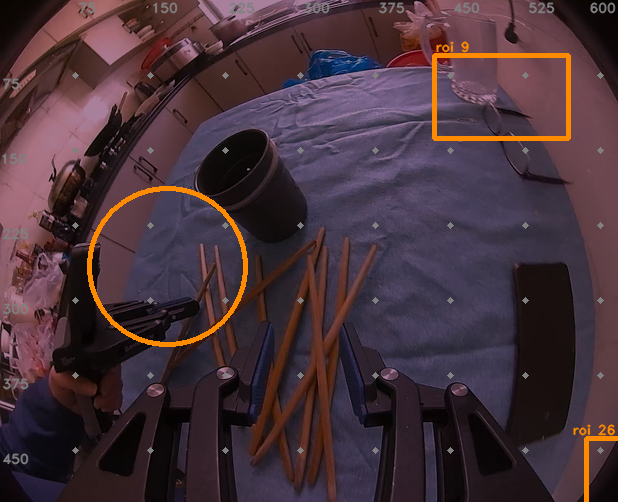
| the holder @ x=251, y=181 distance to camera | 17 cm. |
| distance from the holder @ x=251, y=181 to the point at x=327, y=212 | 10 cm. |
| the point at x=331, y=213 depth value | 25 cm. |
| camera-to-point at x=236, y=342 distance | 23 cm. |
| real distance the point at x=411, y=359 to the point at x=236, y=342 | 17 cm. |
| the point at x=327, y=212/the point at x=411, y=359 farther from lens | The point at x=327, y=212. |
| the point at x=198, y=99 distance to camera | 112 cm. |
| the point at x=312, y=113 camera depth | 33 cm. |
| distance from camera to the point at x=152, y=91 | 108 cm. |
